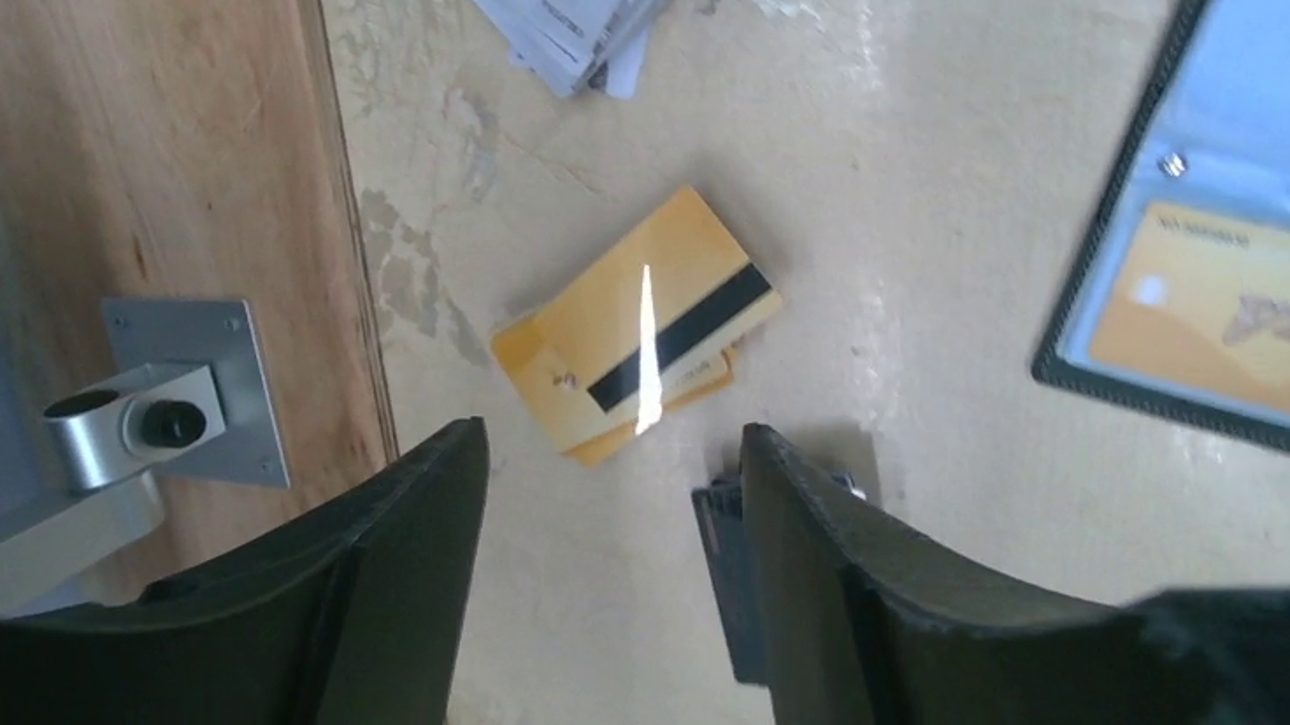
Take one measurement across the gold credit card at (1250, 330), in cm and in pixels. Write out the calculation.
True size: about 5.4 cm
Edges: (1234, 397), (1276, 229)
Size in pixels = sqrt((1276 - 1234)^2 + (397 - 229)^2) = 173 px
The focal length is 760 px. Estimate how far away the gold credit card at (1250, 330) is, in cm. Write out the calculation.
Distance from the camera = focal length * true size / size in pixels = 760 * 5.4 / 173 = 23.7 cm
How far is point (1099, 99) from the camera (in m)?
0.23
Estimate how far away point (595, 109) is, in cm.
28.8
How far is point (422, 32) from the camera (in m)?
0.30
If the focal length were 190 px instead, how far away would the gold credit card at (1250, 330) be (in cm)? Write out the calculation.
Distance from the camera = focal length * true size / size in pixels = 190 * 5.4 / 173 = 5.9 cm
